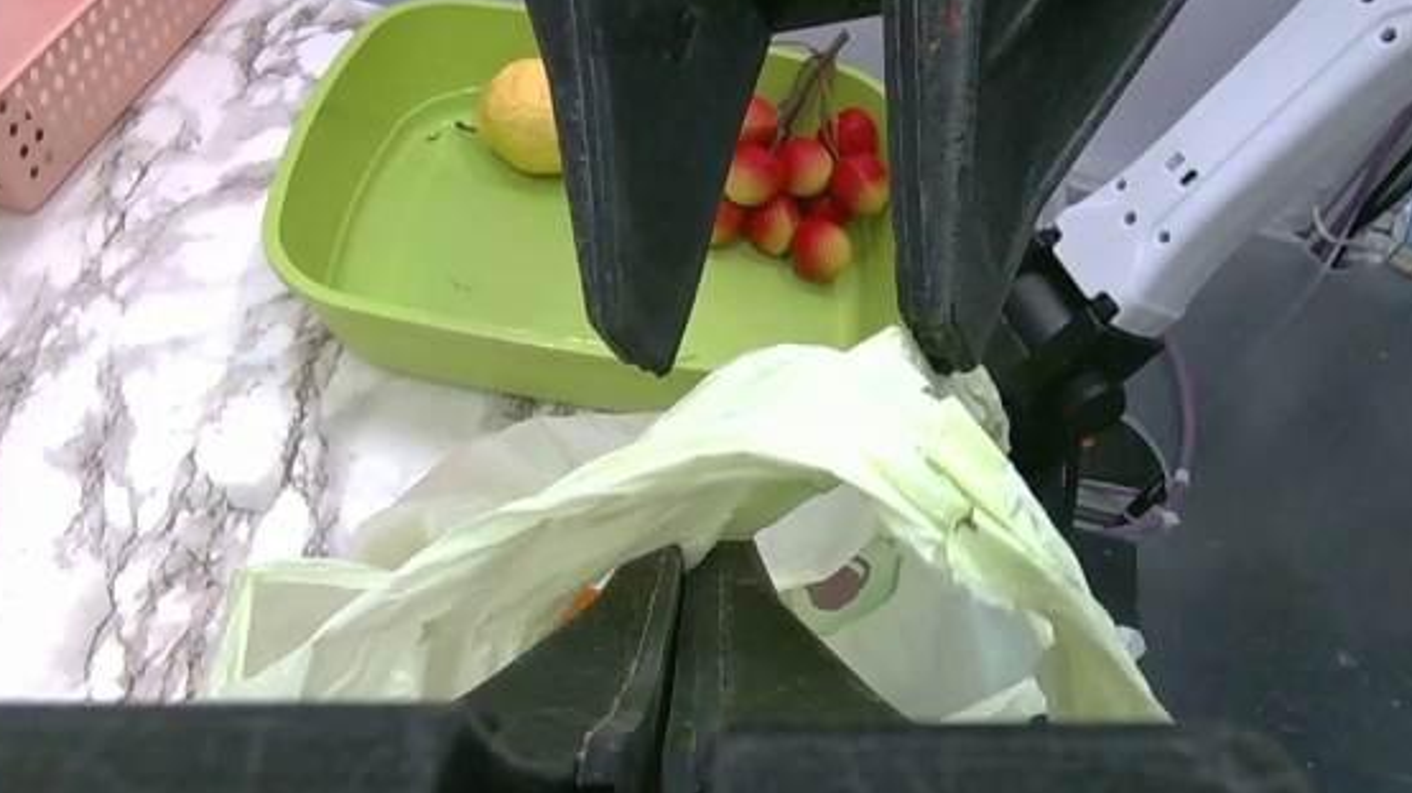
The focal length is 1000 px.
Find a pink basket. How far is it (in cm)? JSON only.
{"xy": [64, 49], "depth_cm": 57.0}
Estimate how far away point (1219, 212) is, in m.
0.42
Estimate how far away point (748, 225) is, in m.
0.64
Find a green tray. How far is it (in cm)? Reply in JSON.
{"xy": [434, 258], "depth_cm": 60.8}
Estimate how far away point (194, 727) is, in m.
0.03
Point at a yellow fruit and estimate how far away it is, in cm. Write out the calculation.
Position in the image: (513, 113)
Edges: (507, 64), (522, 170)
Span in the image = sqrt((522 - 507)**2 + (170 - 64)**2) = 107 px
Physical span ~ 6.5 cm
Depth = focal length * physical span / span in the image = 1000 * 6.5 / 107 = 60.7 cm
